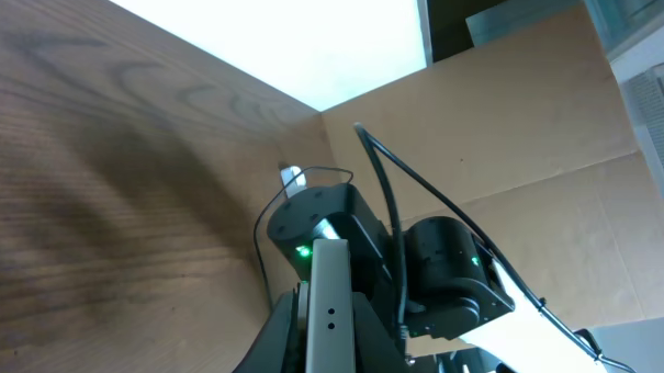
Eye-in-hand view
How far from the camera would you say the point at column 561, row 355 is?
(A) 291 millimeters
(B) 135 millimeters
A
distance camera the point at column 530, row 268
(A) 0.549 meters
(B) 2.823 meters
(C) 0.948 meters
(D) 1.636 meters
C
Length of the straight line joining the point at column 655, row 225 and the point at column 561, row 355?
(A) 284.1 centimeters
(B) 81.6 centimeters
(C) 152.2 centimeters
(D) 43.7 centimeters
B
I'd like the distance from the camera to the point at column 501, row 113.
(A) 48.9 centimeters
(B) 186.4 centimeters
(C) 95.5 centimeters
C
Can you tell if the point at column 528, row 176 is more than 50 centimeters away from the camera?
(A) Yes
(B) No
A
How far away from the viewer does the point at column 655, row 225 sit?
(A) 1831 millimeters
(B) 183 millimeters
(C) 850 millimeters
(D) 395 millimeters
C
